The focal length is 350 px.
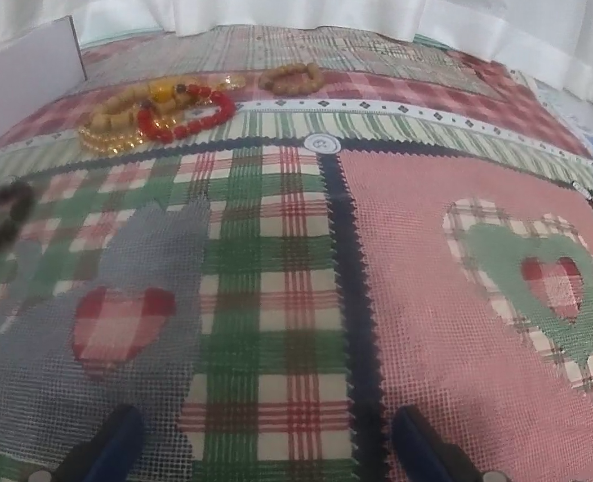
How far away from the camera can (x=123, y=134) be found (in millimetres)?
225

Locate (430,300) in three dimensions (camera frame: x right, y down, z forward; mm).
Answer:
(58, 24, 139)

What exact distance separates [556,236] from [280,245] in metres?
0.179

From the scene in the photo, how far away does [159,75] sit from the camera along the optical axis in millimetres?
328

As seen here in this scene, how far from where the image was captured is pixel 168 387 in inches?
4.24

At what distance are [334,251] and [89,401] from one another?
0.392ft

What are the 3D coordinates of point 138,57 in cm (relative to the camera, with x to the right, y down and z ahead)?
(-20.7, -27.0, 39.9)

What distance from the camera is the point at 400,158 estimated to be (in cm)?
21.3

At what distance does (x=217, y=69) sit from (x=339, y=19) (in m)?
0.308

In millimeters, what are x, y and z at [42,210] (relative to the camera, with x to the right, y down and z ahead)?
(-159, -28, 177)

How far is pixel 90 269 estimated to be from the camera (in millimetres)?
144

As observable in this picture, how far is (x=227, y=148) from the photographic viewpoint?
0.695 feet

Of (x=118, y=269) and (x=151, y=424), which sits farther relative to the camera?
(x=118, y=269)

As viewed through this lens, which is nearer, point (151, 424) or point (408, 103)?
point (151, 424)

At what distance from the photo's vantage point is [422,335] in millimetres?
127

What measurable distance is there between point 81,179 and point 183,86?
108mm

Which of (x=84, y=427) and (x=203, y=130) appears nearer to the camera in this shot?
(x=84, y=427)

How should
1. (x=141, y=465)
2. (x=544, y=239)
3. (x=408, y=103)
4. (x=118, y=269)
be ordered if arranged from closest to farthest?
(x=141, y=465), (x=118, y=269), (x=544, y=239), (x=408, y=103)

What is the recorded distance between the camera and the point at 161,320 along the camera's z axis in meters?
0.127

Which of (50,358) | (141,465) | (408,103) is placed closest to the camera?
(141,465)

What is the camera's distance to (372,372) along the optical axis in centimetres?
11.6

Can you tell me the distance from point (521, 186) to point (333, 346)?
196 millimetres

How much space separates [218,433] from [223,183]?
131 millimetres
